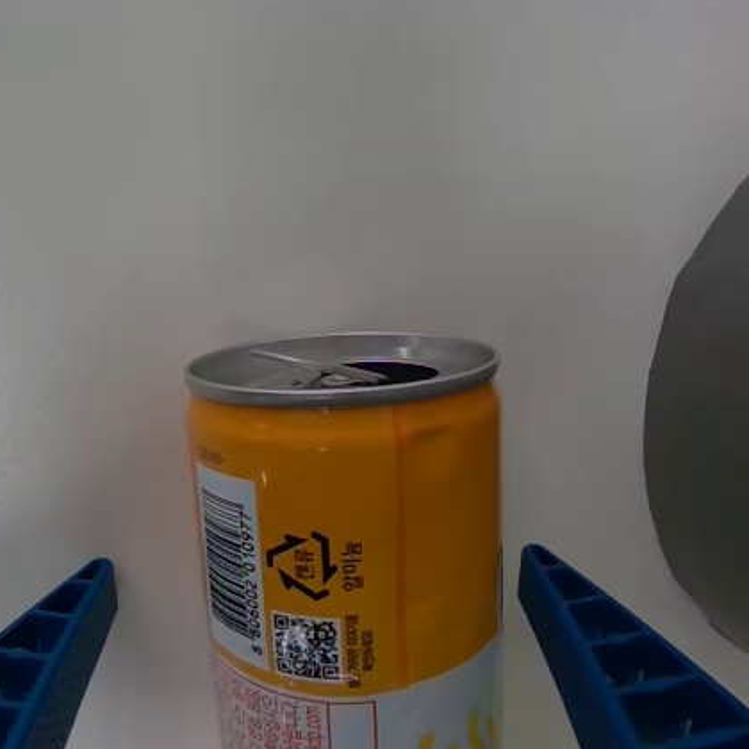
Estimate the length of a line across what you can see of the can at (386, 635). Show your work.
True size: about 4.6 cm
Edge pixels: (212, 638), (498, 634)
Apparent size = sqrt((498 - 212)^2 + (638 - 634)^2) = 286 px
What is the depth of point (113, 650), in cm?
14.6
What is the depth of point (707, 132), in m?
0.16
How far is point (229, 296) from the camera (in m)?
0.14
